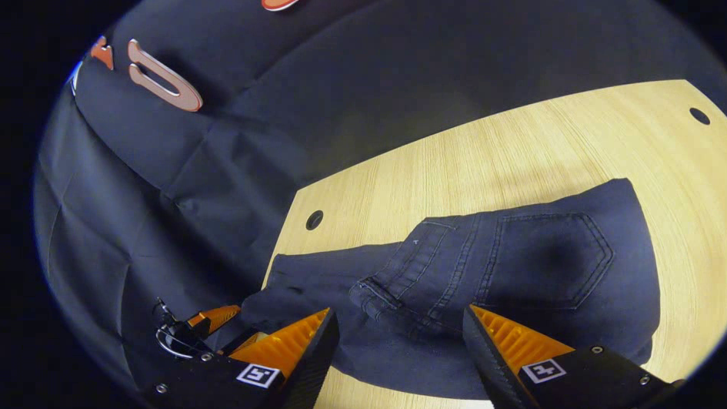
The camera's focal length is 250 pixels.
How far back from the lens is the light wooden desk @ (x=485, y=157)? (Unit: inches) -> 12.9 in.
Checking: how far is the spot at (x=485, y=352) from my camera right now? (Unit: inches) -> 3.4 in.
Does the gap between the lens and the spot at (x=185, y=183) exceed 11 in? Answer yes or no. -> Yes.
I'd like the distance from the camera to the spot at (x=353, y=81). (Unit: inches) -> 14.0 in.
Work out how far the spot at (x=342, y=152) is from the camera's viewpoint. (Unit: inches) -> 20.1 in.
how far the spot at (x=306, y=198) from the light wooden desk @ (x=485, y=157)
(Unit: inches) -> 16.2 in.
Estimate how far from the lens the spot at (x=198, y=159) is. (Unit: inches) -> 19.9 in.
